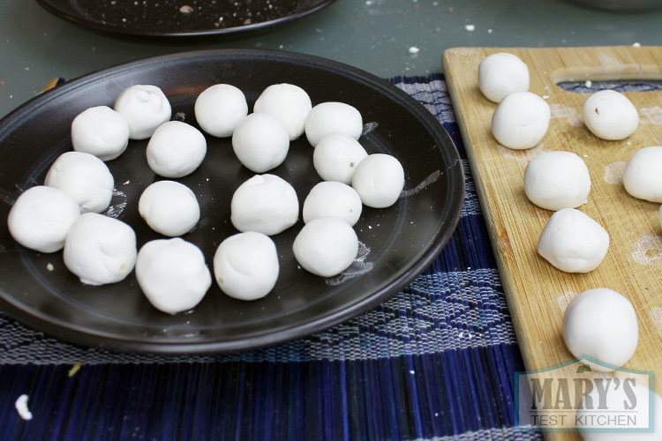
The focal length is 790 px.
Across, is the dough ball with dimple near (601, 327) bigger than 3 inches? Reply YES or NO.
NO
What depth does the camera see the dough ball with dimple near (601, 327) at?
Approximately 13.9 inches
